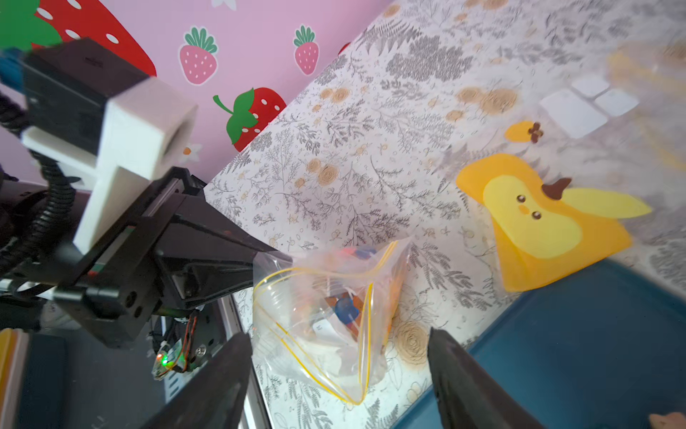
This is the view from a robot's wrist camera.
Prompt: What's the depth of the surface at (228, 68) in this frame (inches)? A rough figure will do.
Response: Roughly 20 inches

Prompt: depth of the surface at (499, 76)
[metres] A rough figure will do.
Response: Roughly 0.35 metres

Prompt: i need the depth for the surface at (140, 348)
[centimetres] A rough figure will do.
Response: Roughly 41 centimetres

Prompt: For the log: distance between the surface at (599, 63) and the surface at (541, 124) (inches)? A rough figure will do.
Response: Roughly 5 inches

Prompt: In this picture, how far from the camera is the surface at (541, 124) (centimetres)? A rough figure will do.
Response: Roughly 26 centimetres

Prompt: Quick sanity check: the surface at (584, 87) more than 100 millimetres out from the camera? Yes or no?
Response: Yes

